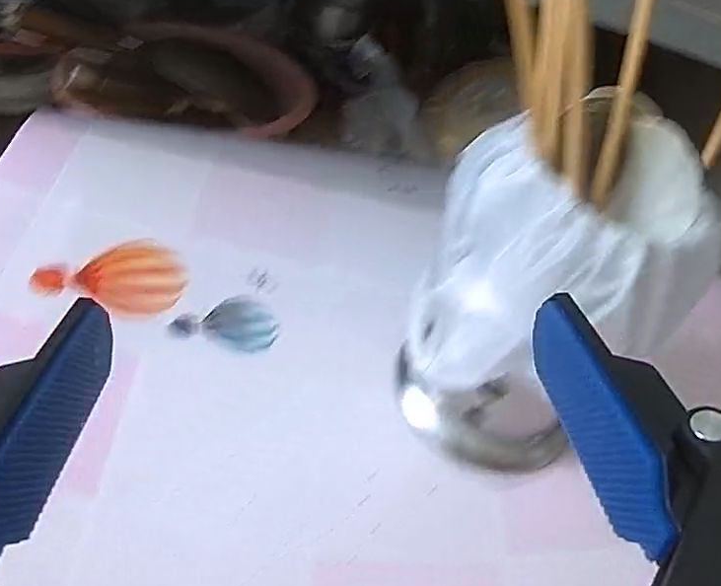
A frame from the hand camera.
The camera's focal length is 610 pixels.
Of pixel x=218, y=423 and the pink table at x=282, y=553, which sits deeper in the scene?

Pixel x=218, y=423.

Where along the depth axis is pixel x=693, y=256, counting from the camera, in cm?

24.3 centimeters.

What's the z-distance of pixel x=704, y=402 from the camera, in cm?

41.2 centimeters.

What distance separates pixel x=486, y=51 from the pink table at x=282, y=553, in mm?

595 millimeters.

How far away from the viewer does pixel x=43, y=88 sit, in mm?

556 millimeters.

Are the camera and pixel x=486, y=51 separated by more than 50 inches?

No.

